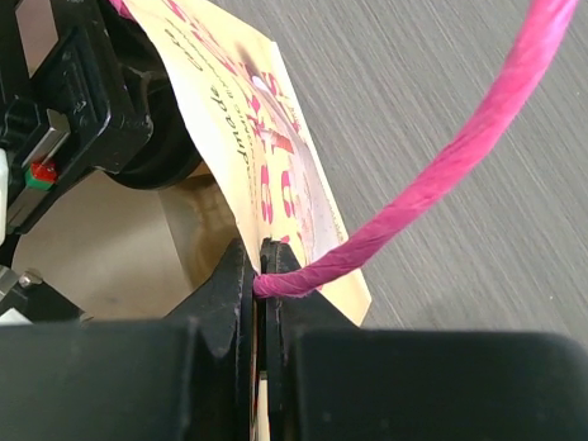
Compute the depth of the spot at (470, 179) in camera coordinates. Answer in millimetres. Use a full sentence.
In this image, the depth of the spot at (470, 179) is roughly 497 mm.

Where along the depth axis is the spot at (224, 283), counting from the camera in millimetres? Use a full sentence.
The distance from the camera to the spot at (224, 283) is 105 mm.

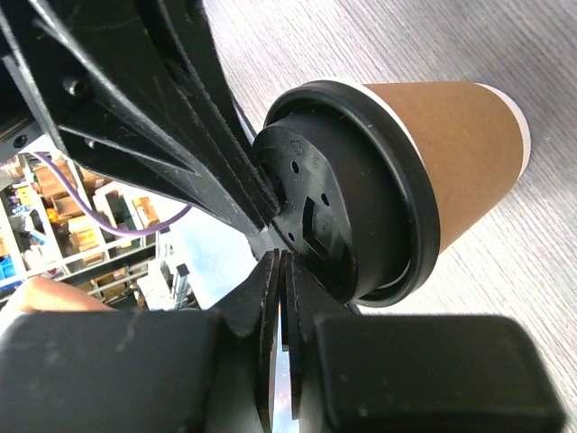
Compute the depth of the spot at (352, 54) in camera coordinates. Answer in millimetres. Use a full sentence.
In this image, the depth of the spot at (352, 54) is roughly 224 mm.

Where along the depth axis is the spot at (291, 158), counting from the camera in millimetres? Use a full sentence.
The distance from the camera to the spot at (291, 158) is 120 mm.

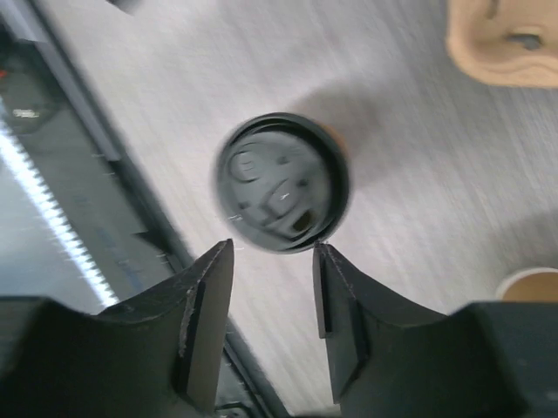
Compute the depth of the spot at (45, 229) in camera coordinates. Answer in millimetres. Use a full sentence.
In this image, the depth of the spot at (45, 229) is roughly 439 mm.

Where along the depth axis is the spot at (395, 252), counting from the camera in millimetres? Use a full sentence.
The distance from the camera to the spot at (395, 252) is 306 mm.

